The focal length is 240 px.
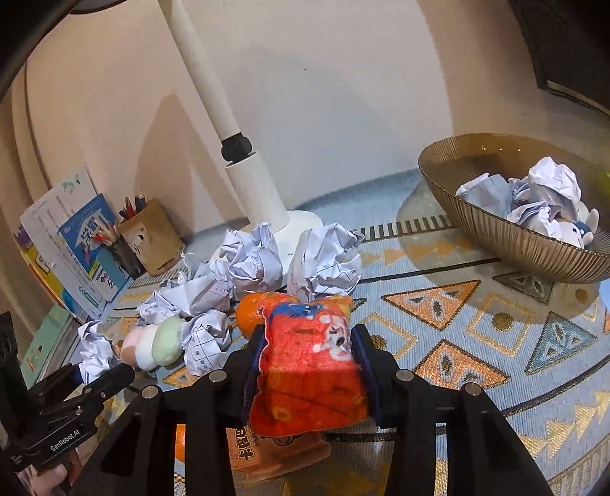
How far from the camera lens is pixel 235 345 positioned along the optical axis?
7.64 inches

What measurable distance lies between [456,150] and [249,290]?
11.97 inches

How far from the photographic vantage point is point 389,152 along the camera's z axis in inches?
10.80

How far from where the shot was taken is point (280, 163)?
30.6 centimetres

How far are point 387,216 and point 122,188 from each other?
50.0 centimetres

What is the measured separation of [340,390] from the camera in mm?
86

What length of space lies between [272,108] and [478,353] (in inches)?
13.36

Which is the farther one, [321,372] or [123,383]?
[123,383]

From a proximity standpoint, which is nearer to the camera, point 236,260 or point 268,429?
point 268,429

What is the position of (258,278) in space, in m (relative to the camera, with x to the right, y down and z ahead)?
(-0.042, 0.009, 0.200)

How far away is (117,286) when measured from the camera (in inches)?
16.04

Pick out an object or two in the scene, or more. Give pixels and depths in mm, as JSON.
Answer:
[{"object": "ribbed golden bowl", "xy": [507, 233], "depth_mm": 101}, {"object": "orange carton", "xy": [267, 450], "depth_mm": 101}, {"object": "red snack packet", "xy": [309, 366], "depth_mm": 92}]

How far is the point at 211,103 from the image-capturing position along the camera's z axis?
0.19 m

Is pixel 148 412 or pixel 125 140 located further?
pixel 125 140

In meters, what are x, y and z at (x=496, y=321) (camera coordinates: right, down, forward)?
(0.138, 0.039, 0.127)

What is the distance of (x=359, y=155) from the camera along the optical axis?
285 mm

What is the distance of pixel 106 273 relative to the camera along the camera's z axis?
1.248ft

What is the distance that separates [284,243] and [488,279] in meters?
0.21
